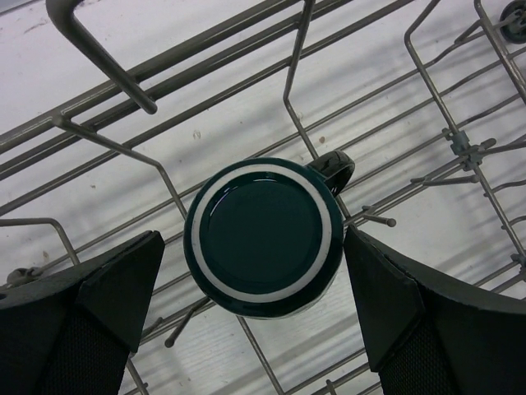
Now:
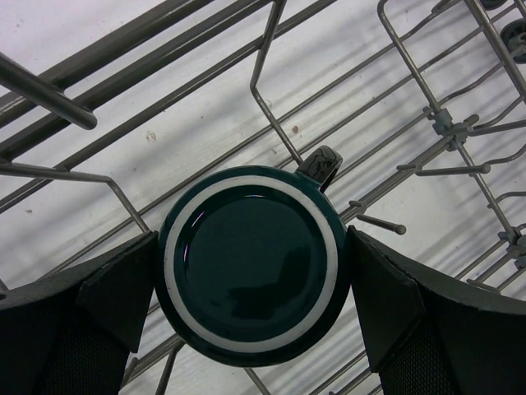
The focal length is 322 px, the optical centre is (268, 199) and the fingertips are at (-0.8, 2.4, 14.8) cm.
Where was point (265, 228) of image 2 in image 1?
[272, 207]
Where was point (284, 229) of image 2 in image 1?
[288, 209]
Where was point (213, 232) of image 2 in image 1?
[231, 205]
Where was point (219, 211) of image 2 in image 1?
[240, 191]
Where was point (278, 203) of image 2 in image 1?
[287, 188]
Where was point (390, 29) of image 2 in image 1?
[415, 56]
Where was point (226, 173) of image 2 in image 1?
[249, 161]
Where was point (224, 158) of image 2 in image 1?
[255, 156]
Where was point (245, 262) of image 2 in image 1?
[253, 232]
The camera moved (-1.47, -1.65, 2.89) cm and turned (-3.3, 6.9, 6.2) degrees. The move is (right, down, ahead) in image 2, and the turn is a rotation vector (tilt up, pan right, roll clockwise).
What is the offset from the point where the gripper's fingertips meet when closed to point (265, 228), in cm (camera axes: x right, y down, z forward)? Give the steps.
Same point in image 1: (272, 207)
Lens distortion: small
Corrected for the turn = (272, 207) rotated by (3.3, -6.9, -6.2) degrees = (233, 190)
Disparity in y = 190 - 228 = -38 px
Pixels from centre = 190 - 199 = -9 px
Depth = (focal length * move down - pixels from centre * move ahead) / disparity = (322 * (-1.65) - (-9) * 2.89) / (-38) = (-531.3 - (-26.01)) / (-38) = -505.29 / (-38) = 13.3 cm
Right of the camera = (x - centre x) * depth / focal length = (265 - 268) * 13.3 / 322 = -0.1 cm
Down from the camera = (y - centre y) * depth / focal length = (228 - 199) * 13.3 / 322 = 1.2 cm
From the fingertips = (right, down, depth) - fingertips = (-0.1, 1.2, 13.3) - (-0.8, 2.4, 14.8) = (0.7, -1.2, -1.5) cm
Is that point where the fingertips would close? no
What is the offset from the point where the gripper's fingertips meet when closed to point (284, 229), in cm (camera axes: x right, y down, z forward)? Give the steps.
Same point in image 1: (288, 209)
Lens distortion: small
Corrected for the turn = (288, 209) rotated by (3.3, -6.9, -6.2) degrees = (249, 190)
Disparity in y = 190 - 229 = -39 px
Pixels from centre = 190 - 199 = -9 px
Depth = (focal length * move down - pixels from centre * move ahead) / disparity = (322 * (-1.65) - (-9) * 2.89) / (-39) = (-531.3 - (-26.01)) / (-39) = -505.29 / (-39) = 13.0 cm
Right of the camera = (x - centre x) * depth / focal length = (284 - 268) * 13.0 / 322 = 0.6 cm
Down from the camera = (y - centre y) * depth / focal length = (229 - 199) * 13.0 / 322 = 1.2 cm
From the fingertips = (right, down, depth) - fingertips = (0.6, 1.2, 13.0) - (-0.8, 2.4, 14.8) = (1.4, -1.2, -1.8) cm
Is that point where the fingertips would close? no
